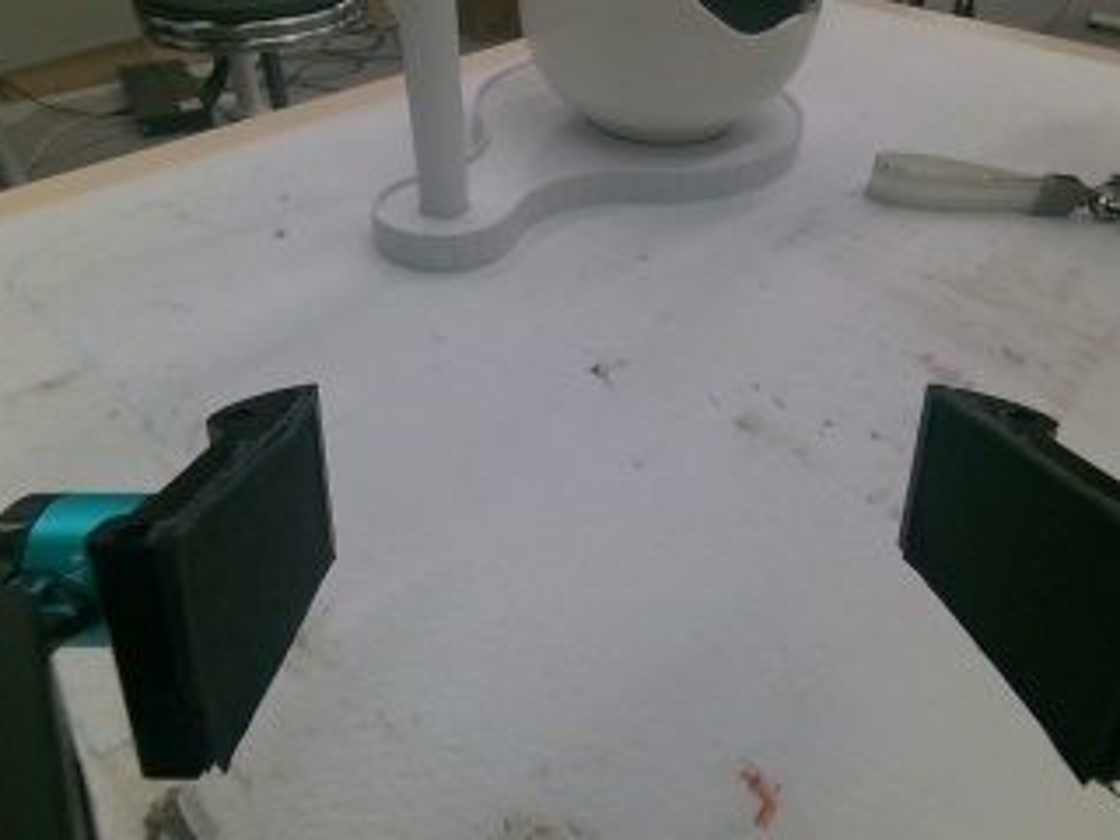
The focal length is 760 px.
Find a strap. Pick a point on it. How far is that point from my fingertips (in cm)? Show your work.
Where the fingertips would meet: at (614, 470), depth ≈ 11.4 cm
Strap: at (922, 183), depth ≈ 33.8 cm
Forward = object depth − fingertip depth = 33.8 − 11.4 = 22.4 cm
Right of the fingertips ≈ 15.7 cm
Down from the fingertips ≈ -11.3 cm
Total distance = √(forward² + right² + down²) = √(22.4² + 15.7² + (-11.3)²) = 29.6 cm
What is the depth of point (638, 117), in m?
0.34
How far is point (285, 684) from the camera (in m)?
0.17
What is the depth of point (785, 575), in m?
0.19
